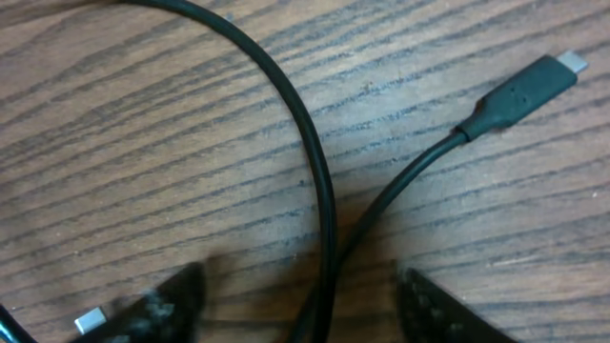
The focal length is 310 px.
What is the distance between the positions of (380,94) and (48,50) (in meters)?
0.131

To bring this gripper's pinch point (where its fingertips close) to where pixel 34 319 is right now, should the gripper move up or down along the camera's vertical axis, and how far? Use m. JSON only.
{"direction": "down", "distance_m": 0.021}

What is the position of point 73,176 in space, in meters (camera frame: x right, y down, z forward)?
(-0.088, 0.002, 0.116)

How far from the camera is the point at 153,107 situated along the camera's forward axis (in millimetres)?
114

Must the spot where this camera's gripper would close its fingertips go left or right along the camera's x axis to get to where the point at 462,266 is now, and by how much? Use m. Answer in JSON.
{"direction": "right", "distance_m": 0.050}

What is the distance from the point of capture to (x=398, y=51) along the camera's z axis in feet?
0.340

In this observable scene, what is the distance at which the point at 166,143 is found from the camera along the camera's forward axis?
0.112m

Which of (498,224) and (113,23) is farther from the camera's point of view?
(113,23)

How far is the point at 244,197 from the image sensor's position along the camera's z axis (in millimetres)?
107

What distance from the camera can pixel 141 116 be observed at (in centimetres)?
11.5

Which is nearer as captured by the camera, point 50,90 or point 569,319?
point 569,319

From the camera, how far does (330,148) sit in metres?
0.104

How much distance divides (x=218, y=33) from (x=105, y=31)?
0.047 metres

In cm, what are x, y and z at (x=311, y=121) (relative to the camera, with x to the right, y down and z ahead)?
(0.2, -1.7, 10.5)

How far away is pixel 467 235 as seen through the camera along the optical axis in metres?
0.096

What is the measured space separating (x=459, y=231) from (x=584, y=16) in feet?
0.256

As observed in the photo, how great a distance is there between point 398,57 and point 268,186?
62mm

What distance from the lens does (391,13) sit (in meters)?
0.105

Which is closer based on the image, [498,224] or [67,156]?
[498,224]

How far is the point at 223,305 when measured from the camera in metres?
0.105

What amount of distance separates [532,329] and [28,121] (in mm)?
192

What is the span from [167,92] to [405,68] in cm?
8.5

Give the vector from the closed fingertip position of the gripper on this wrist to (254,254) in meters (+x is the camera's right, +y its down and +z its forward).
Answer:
(-0.016, -0.006, 0.010)

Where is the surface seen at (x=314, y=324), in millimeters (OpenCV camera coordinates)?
(3, 49, 100)

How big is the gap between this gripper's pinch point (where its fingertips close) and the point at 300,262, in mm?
8
